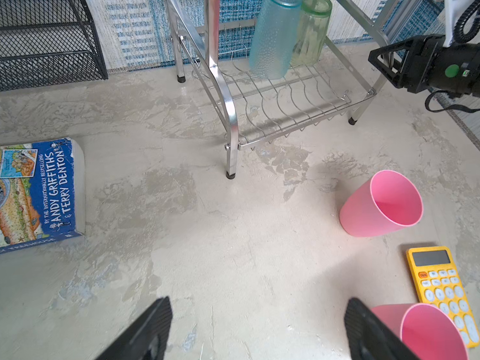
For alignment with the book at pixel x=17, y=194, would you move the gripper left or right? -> My answer: left.
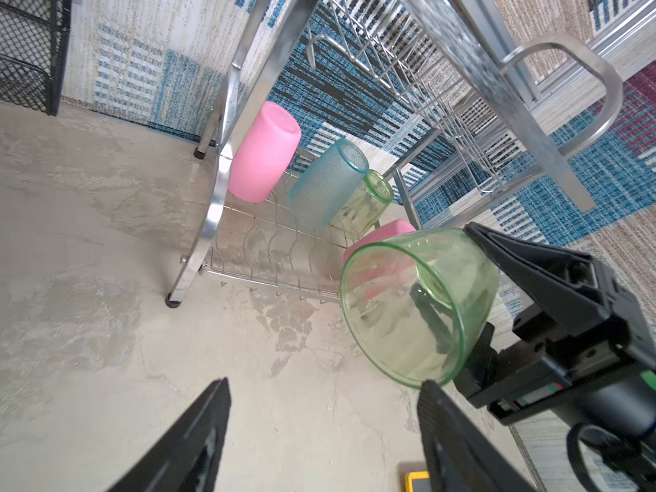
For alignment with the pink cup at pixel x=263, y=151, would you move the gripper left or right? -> My answer: left.
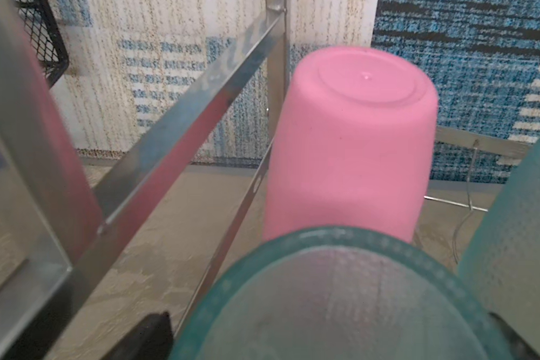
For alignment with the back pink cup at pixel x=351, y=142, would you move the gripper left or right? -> My answer: right.
